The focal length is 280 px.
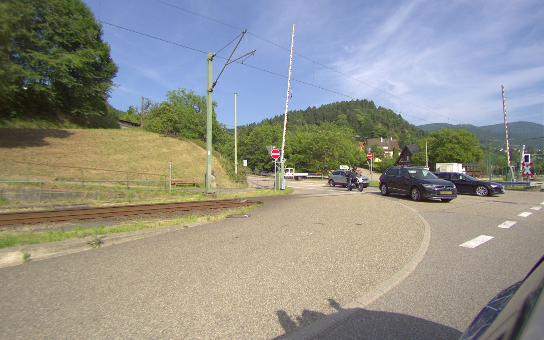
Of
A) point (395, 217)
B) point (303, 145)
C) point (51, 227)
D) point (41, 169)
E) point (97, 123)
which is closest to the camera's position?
point (51, 227)

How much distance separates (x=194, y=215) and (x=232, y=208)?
2252mm

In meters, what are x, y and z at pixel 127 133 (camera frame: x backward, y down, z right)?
(-30.55, -3.45, -15.35)

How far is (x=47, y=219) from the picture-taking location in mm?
7656

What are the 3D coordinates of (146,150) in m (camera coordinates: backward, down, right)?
(-25.55, -1.40, -11.10)

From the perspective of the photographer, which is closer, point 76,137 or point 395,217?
point 395,217

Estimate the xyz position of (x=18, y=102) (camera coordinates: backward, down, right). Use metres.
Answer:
(-25.04, -5.49, -22.27)

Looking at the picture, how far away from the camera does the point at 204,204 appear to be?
1210cm

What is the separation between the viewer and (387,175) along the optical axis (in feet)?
52.5

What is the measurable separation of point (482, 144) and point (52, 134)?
257 ft

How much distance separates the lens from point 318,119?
58691 mm

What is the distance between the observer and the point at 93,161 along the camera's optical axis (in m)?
19.1

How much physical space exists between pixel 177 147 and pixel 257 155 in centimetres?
4604

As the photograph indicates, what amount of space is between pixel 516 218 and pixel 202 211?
1000 centimetres

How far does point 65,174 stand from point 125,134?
14.8m

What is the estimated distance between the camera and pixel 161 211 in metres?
9.55

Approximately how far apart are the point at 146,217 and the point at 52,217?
7.81 ft

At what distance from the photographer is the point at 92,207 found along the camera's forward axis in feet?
37.4

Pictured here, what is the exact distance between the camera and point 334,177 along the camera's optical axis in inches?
1051

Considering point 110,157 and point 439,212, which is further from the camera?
point 110,157

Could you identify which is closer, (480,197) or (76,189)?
(76,189)

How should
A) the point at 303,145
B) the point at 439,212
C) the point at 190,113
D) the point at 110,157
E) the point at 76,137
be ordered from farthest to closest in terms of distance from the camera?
the point at 303,145, the point at 190,113, the point at 76,137, the point at 110,157, the point at 439,212

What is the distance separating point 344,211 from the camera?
9.54 meters
